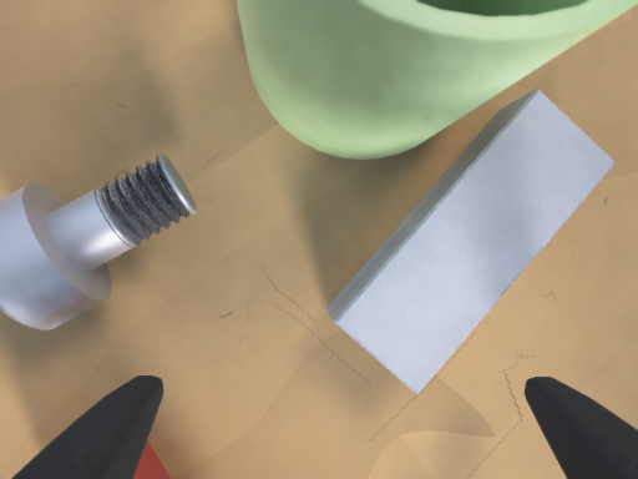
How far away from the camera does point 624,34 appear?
0.174 meters

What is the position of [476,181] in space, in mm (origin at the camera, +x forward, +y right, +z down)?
(143, 45, -17)

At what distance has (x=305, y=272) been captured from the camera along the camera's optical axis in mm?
166

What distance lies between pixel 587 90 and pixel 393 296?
104mm

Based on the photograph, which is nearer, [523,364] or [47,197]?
[47,197]

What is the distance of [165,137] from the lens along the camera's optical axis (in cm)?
16.2

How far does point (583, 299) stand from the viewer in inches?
6.86

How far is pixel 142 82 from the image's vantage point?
16.2 centimetres

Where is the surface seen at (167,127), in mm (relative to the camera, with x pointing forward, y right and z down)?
(162, -49, -36)

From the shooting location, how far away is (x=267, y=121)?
0.165 m

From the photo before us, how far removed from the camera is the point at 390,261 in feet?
0.465

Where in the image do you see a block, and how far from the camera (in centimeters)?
[470, 238], 14.3 centimeters

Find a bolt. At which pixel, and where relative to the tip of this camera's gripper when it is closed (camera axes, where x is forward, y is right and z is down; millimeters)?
(80, 240), offset (-10, -71, -42)

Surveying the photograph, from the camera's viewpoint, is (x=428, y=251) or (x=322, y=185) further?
(x=322, y=185)

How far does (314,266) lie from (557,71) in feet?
0.353

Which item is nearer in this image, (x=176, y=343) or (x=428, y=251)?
(x=428, y=251)

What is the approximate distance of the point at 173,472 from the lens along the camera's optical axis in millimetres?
164

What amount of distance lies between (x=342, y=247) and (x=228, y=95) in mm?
62

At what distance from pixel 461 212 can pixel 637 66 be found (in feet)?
0.307
